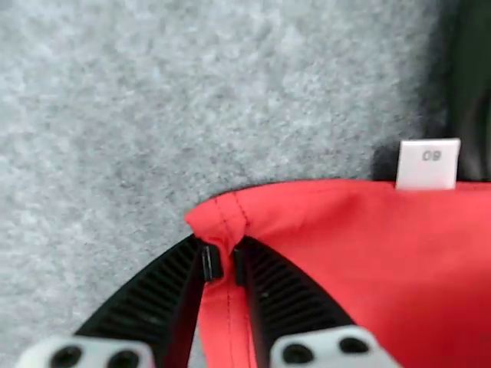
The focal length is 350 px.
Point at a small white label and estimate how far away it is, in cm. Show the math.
Pixel: (429, 163)
Opposite edges: (398, 164), (456, 164)
Size in the image = 456 − 398 = 58 px
True size ≈ 1.6 cm
Depth = focal length × true size / size in the image = 350 × 1.6 / 58 = 9.7 cm
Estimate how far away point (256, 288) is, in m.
0.098
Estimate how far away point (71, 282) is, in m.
0.126
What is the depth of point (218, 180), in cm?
10.5
